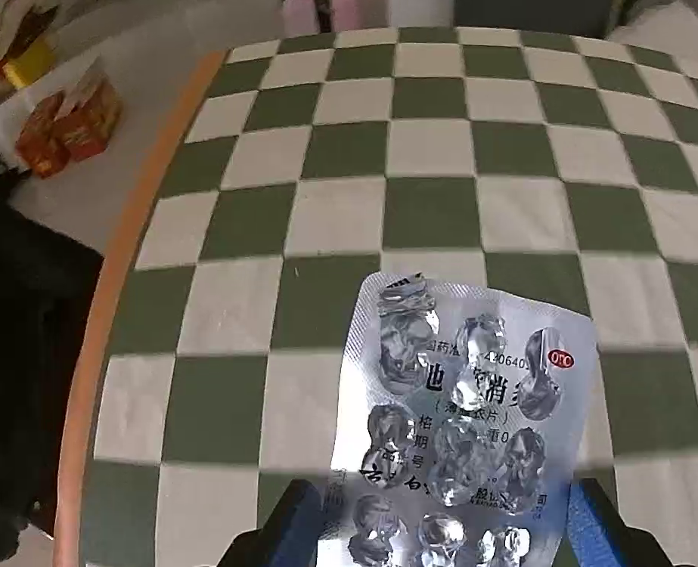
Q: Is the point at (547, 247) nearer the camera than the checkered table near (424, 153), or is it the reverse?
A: the point at (547, 247)
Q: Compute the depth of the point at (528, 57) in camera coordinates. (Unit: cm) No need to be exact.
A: 48 centimetres
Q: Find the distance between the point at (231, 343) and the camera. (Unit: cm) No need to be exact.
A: 32 centimetres
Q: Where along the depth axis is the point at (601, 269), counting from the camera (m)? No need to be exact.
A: 0.31 metres
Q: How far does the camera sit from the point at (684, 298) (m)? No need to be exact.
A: 0.29 metres
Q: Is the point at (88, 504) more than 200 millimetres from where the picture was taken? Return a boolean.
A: true
